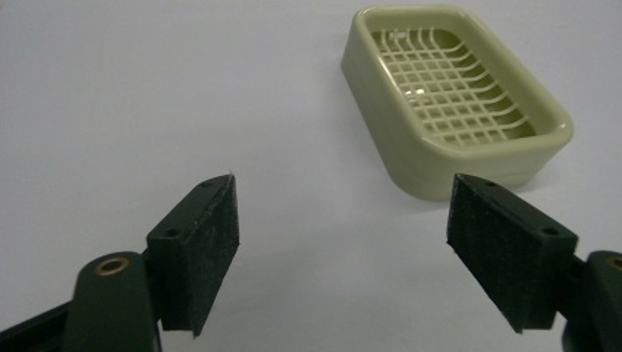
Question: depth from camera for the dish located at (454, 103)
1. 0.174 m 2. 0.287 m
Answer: 1

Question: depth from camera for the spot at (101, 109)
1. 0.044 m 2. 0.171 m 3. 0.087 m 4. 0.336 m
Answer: 2

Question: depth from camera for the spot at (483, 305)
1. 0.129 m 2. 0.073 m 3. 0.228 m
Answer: 1

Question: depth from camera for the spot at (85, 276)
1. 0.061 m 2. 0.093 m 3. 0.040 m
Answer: 1

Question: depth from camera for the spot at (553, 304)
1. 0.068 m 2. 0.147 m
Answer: 1

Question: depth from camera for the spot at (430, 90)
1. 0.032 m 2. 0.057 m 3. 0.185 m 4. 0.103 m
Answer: 3

